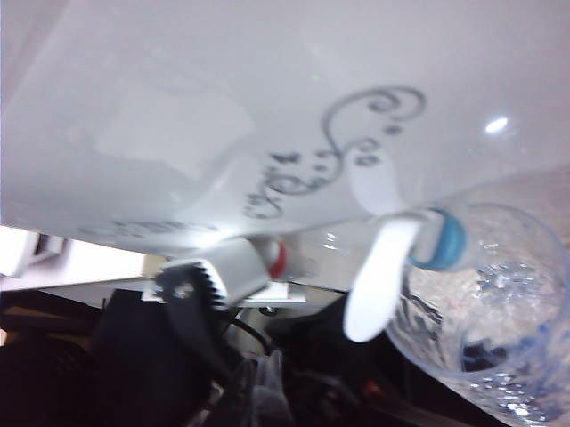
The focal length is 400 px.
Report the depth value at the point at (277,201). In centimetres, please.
Approximately 13.3 centimetres.

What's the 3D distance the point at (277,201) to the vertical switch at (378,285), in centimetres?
Approximately 5.0 centimetres.

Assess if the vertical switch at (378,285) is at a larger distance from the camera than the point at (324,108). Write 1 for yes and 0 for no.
1

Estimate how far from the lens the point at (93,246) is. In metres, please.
Approximately 0.517 metres.

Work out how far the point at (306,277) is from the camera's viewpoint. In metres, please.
Approximately 0.264 metres.

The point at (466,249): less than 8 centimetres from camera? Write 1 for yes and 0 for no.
0

